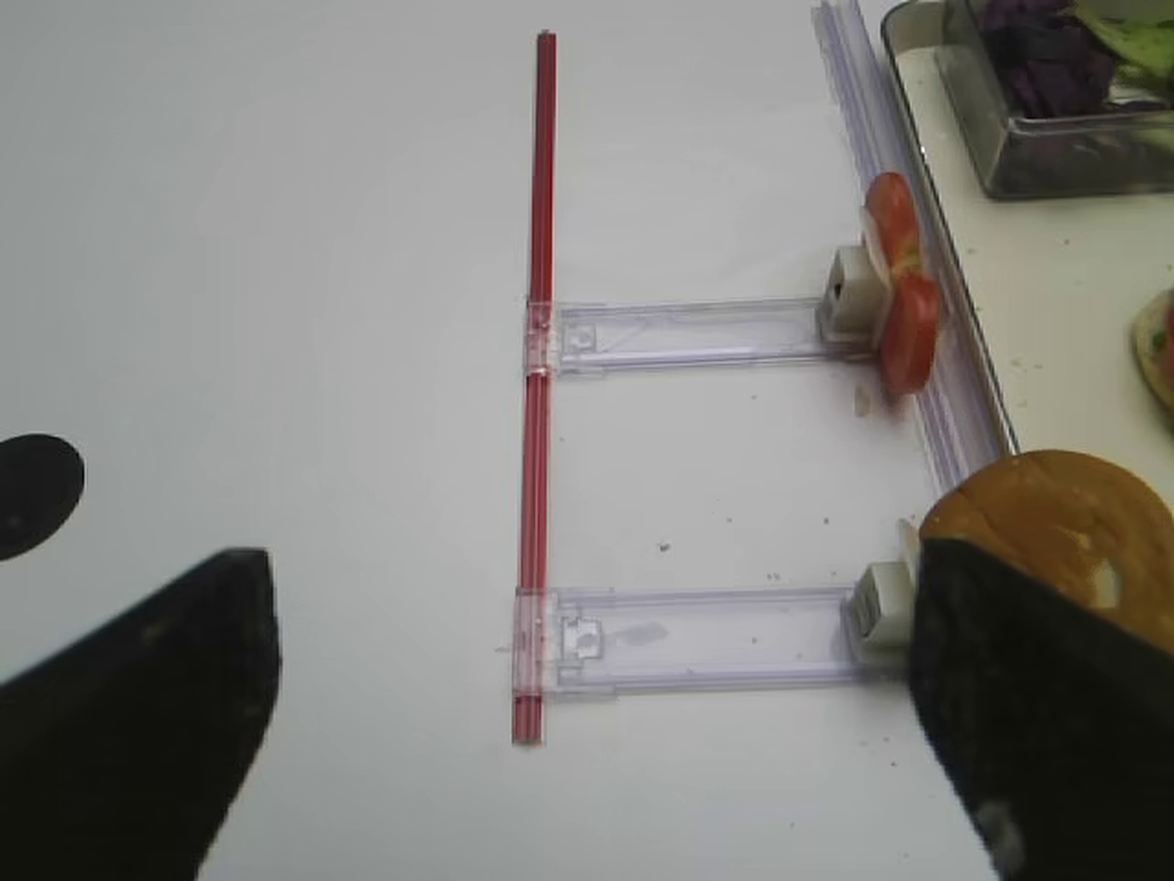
To centre the dark purple cabbage leaf in a zoomed-in view, which direction should the image itself be dragged, right or left?
Left.
Sorting the image centre and the dark purple cabbage leaf by x ascending, which comes first, the object or the centre?
The centre.
